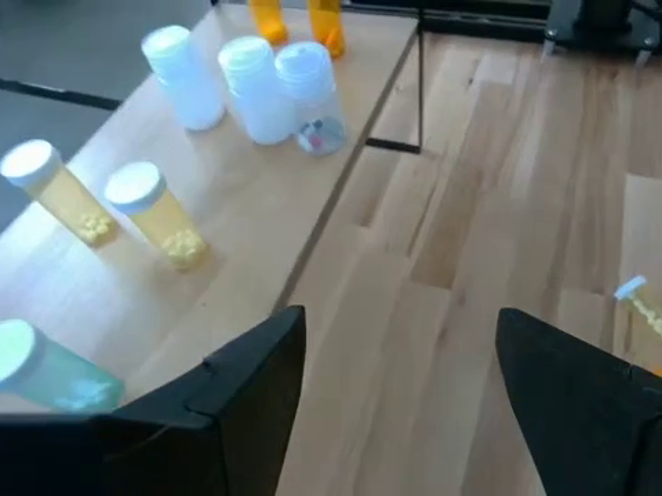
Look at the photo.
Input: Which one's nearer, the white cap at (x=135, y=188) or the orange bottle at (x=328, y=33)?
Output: The white cap.
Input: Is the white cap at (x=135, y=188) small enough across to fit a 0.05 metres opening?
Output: Yep.
